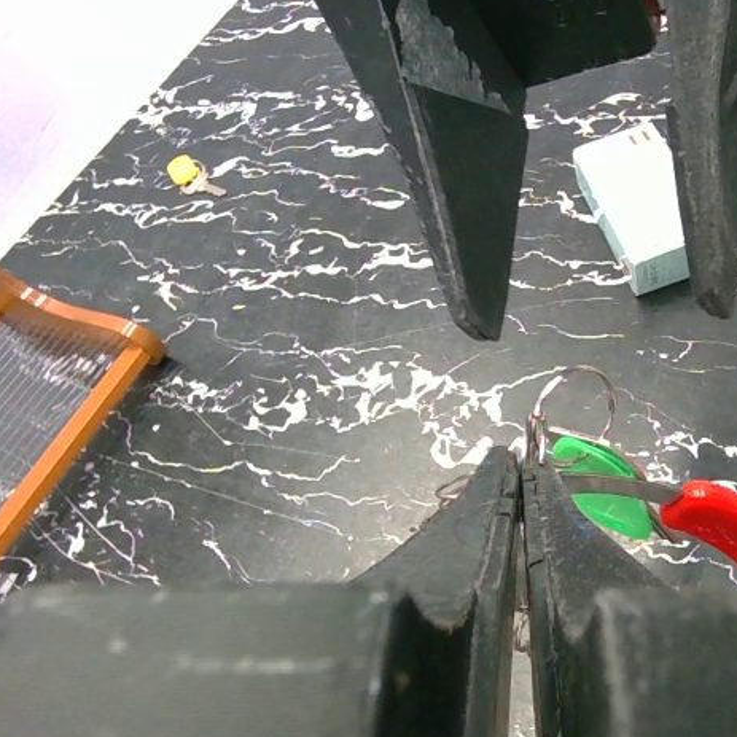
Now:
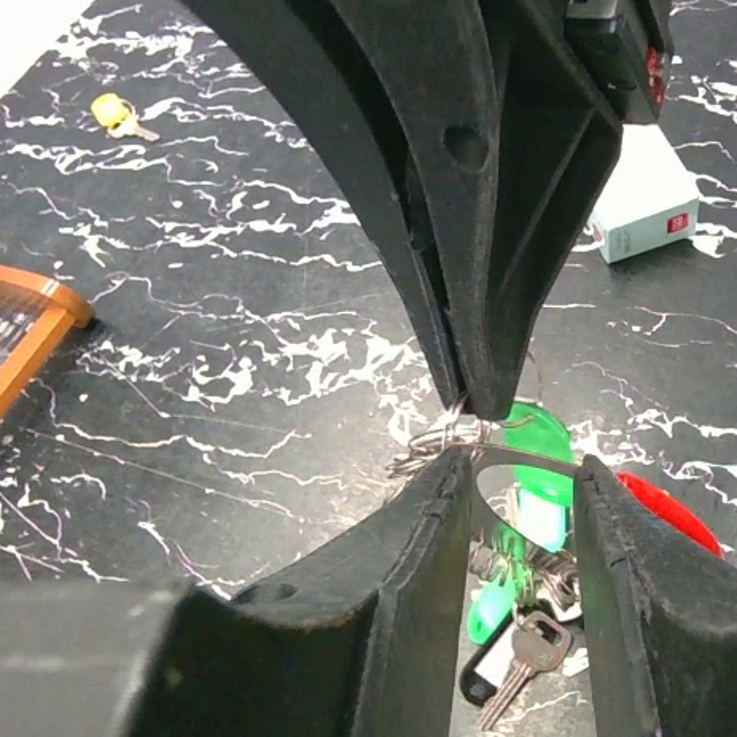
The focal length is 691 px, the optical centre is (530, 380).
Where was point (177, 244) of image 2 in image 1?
[240, 288]
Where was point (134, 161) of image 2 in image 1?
[203, 214]
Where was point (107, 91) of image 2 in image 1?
[181, 153]
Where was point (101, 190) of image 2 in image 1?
[174, 241]
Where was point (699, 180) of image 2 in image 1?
hidden
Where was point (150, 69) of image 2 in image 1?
[219, 132]
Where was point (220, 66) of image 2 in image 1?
[281, 126]
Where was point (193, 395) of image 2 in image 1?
[253, 424]
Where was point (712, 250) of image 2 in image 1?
hidden
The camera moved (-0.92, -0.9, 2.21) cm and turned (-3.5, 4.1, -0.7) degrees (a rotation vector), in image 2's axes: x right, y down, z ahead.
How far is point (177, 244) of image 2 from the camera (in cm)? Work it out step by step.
Match in image 1: (240, 288)
Lens distortion: small
Without the rotation = (240, 288) rotated by (3.5, -4.1, 0.7) degrees = (178, 237)
Disparity in y = 237 - 244 = -7 px, too small to triangulate
Estimated depth: about 46.3 cm
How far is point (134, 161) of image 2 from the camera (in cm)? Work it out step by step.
Match in image 1: (203, 214)
Lens distortion: small
Without the rotation = (203, 214) rotated by (3.5, -4.1, 0.7) degrees = (136, 157)
Disparity in y = 157 - 161 = -4 px, too small to triangulate
Estimated depth: about 51.8 cm
